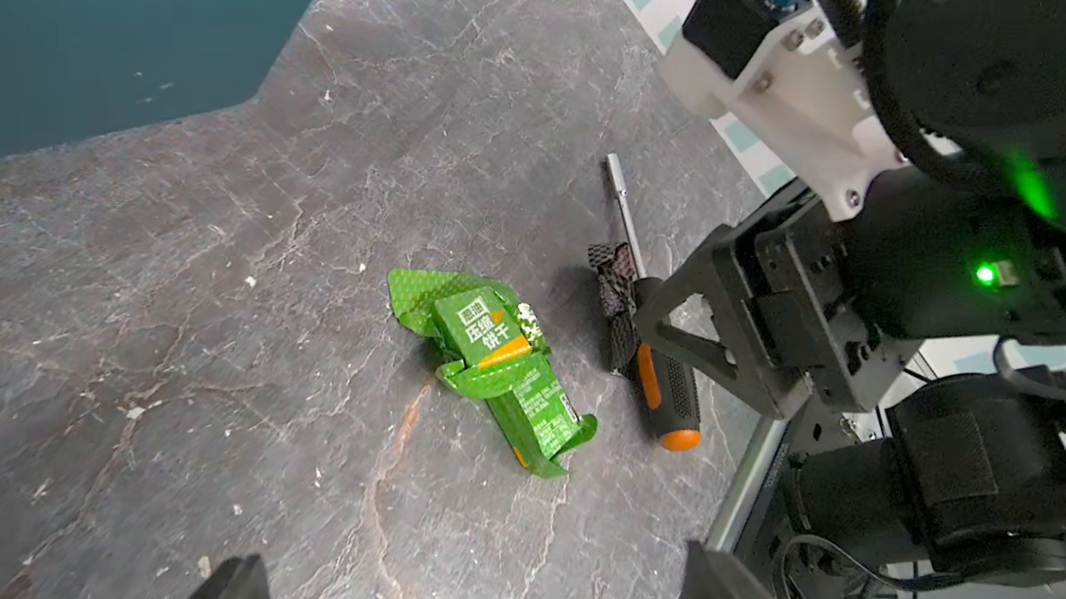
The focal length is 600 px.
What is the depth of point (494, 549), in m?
0.261
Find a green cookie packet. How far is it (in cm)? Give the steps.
Pixel: (466, 311)
Endpoints: (417, 271), (581, 444)
Apparent size = sqrt((581 - 417)^2 + (444 - 271)^2) = 238 px
Real size: about 11.3 cm
Depth = focal length * real size / apparent size = 600 * 11.3 / 238 = 28.5 cm
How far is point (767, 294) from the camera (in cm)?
21.5
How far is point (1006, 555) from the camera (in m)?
0.277
